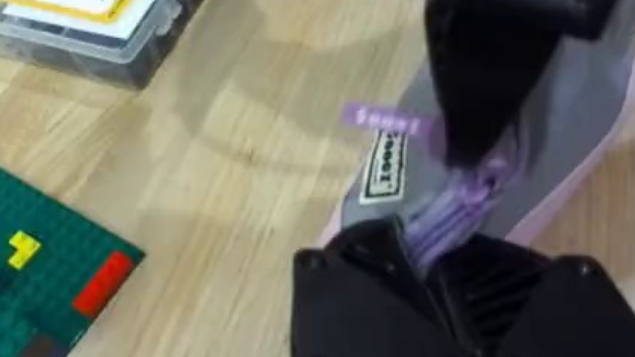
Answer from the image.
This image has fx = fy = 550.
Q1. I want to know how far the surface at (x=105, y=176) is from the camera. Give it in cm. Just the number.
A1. 30.5

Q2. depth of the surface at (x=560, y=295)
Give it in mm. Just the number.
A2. 145

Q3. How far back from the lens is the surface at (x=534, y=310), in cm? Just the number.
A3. 14.2

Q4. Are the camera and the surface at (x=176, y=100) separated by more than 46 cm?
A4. nope

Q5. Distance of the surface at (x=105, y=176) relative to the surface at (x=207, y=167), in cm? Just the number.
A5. 5.9

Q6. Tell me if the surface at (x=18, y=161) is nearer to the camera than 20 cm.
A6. nope

